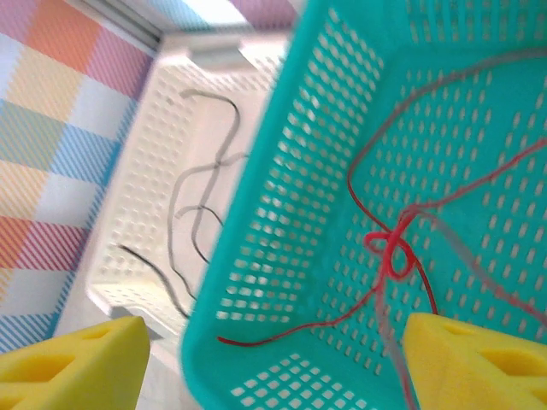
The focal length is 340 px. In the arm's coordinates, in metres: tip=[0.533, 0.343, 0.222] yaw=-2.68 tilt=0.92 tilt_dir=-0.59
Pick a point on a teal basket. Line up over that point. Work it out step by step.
Teal basket: at (291, 265)
Where the gripper would land: (420, 317)
Gap right in the picture ≈ -0.091 m
Gap up in the picture ≈ 0.043 m
Picture right, in the arm's axes = (cos(yaw), sin(yaw)) = (cos(-2.68), sin(-2.68)) = (-0.895, -0.445)
Picture up, in the arm's axes = (-sin(yaw), cos(yaw)) = (0.445, -0.895)
Move = gap right * picture right + gap up * picture up = -0.091 * (-0.895, -0.445) + 0.043 * (0.445, -0.895) = (0.101, 0.002) m
Goal = tip + move = (0.533, 0.343) + (0.101, 0.002) = (0.634, 0.345) m
Length of the move = sqrt(0.101^2 + 0.002^2) = 0.101 m
Lined up before moving (within 0.02 m)? 0.101 >= 0.02, so no
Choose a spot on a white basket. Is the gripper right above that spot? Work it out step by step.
White basket: at (177, 134)
Where the gripper would land: (420, 317)
Gap right in the picture ≈ -0.262 m
Gap up in the picture ≈ 0.226 m
Picture right, in the arm's axes = (cos(yaw), sin(yaw)) = (cos(-2.68), sin(-2.68)) = (-0.895, -0.445)
Picture up, in the arm's axes = (-sin(yaw), cos(yaw)) = (0.445, -0.895)
Move = gap right * picture right + gap up * picture up = -0.262 * (-0.895, -0.445) + 0.226 * (0.445, -0.895) = (0.335, -0.086) m
Goal = tip + move = (0.533, 0.343) + (0.335, -0.086) = (0.868, 0.257) m
Length of the move = sqrt(0.335^2 + (-0.086)^2) = 0.346 m
Lined up (within 0.02 m)? 0.346 >= 0.02, so no
